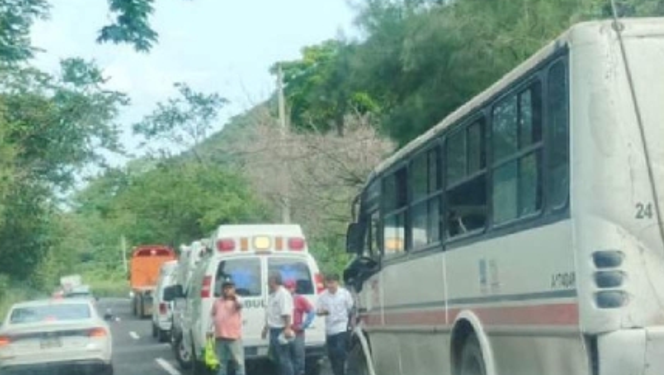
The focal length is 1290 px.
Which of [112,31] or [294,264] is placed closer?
[112,31]

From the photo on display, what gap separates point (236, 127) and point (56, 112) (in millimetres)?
2201

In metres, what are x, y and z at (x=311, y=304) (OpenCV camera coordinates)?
(-0.27, 1.56, 17.22)

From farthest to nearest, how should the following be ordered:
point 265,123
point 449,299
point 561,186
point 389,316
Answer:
point 265,123 → point 389,316 → point 449,299 → point 561,186

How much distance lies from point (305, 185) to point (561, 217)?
358 inches

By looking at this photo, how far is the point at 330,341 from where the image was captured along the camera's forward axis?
16.9 metres

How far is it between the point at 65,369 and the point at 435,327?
828 centimetres

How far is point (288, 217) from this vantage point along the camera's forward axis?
1710 cm

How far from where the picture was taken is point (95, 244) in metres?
18.2

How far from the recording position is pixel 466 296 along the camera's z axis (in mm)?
10794

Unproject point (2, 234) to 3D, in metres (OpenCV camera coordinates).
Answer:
(-4.65, 0.67, 18.12)

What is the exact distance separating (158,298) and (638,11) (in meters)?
12.8

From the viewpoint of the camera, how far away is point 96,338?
1813 centimetres

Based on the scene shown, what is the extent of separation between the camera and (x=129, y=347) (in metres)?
25.1

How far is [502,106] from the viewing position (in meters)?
9.93

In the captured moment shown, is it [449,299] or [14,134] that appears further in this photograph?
[14,134]

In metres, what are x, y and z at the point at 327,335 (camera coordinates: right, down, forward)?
(-0.06, 1.94, 16.94)

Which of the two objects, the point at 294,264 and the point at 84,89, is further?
the point at 294,264

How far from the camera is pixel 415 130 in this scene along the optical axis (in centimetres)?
1510

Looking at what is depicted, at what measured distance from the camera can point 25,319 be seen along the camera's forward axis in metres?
17.8

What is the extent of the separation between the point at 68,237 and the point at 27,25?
5.86 metres

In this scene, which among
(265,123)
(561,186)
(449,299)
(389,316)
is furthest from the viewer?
(265,123)

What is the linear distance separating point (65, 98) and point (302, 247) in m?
4.42
